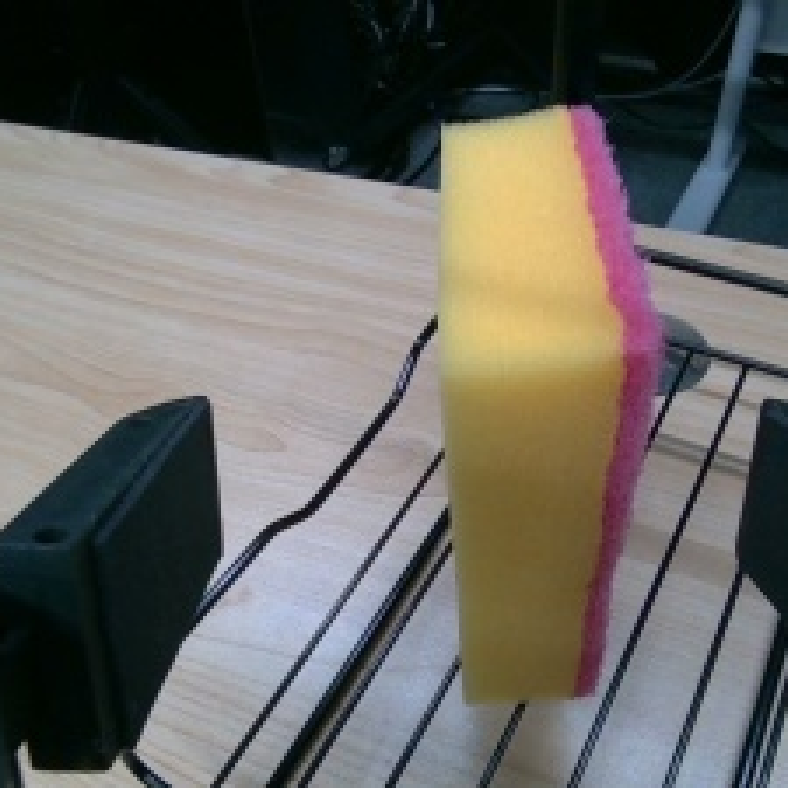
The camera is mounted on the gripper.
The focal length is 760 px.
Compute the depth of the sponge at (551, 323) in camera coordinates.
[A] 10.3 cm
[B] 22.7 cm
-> A
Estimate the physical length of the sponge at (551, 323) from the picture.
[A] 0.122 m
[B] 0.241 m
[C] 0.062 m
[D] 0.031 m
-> A
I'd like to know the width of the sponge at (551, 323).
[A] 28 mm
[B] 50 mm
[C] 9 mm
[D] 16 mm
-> A
